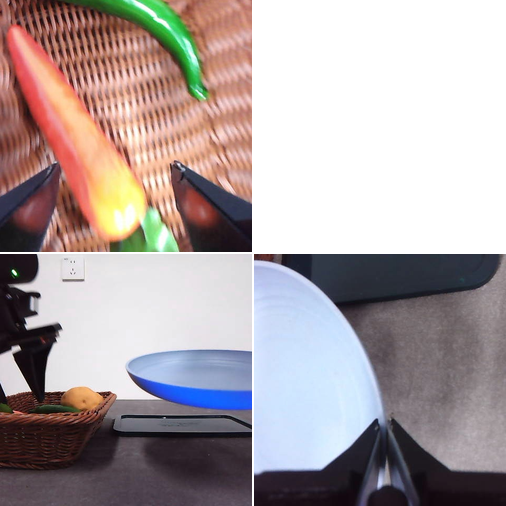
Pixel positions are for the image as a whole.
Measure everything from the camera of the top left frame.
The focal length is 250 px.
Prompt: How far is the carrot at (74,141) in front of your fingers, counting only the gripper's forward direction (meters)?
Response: About 0.033 meters

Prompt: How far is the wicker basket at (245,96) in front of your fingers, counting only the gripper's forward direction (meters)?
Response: About 0.064 meters

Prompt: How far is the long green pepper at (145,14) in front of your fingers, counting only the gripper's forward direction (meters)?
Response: About 0.087 meters

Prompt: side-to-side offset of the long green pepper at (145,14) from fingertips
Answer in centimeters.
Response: 2.0 centimeters right

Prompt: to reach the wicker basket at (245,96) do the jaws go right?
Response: Yes

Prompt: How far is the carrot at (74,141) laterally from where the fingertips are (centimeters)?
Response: 2.7 centimeters left

